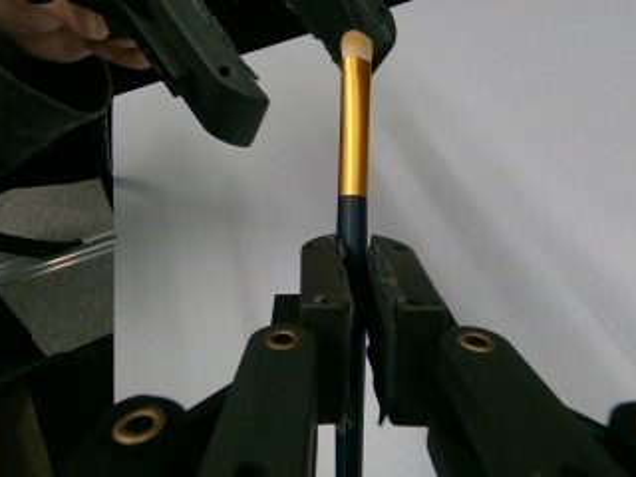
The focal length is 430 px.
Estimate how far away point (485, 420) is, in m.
0.051
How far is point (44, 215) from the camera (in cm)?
127.4
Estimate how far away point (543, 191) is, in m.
0.274
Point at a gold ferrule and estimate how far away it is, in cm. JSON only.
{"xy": [354, 64], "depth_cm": 9.2}
